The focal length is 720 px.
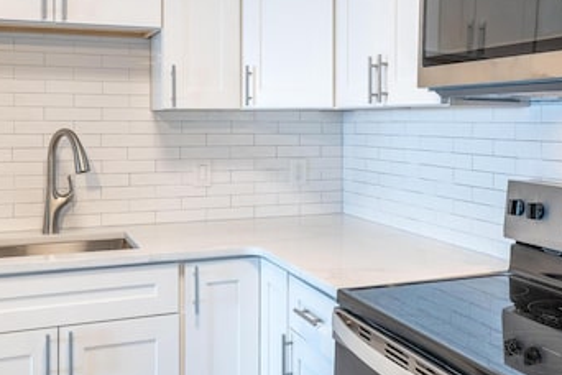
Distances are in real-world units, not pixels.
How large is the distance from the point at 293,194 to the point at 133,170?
68 cm

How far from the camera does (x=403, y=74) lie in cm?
208

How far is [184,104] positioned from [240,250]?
2.04 ft

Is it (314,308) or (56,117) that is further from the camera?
(56,117)

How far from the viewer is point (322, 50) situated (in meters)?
2.52

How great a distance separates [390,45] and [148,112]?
1134mm

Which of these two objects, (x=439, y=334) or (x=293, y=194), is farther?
(x=293, y=194)

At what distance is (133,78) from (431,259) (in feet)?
4.60

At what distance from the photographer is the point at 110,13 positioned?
252cm

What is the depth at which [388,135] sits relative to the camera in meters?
2.79

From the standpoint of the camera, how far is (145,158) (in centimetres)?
289

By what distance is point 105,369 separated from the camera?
2286 mm

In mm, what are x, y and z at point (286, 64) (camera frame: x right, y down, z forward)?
(22, -447, 2605)

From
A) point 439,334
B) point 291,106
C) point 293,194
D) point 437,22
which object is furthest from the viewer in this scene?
point 293,194

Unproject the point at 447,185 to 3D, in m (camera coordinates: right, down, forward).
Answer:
(0.56, -0.01, 2.39)

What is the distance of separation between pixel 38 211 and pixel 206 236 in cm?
67

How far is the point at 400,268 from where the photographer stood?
2.02m

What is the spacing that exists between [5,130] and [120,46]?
53 cm

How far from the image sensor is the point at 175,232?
271 cm

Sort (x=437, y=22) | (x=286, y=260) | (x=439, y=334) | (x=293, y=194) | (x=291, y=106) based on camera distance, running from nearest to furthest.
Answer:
(x=439, y=334) < (x=437, y=22) < (x=286, y=260) < (x=291, y=106) < (x=293, y=194)

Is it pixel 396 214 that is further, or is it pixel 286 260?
pixel 396 214

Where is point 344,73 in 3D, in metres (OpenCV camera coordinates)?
(0.22, -0.39, 2.44)

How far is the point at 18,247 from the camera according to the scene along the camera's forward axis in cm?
264
